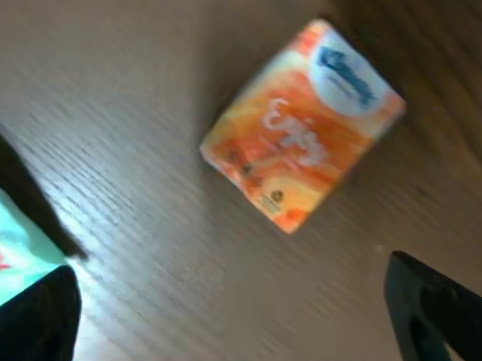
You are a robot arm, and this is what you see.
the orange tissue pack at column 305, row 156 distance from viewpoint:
150 millimeters
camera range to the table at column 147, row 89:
167 millimeters
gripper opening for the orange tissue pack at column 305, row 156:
72 millimeters
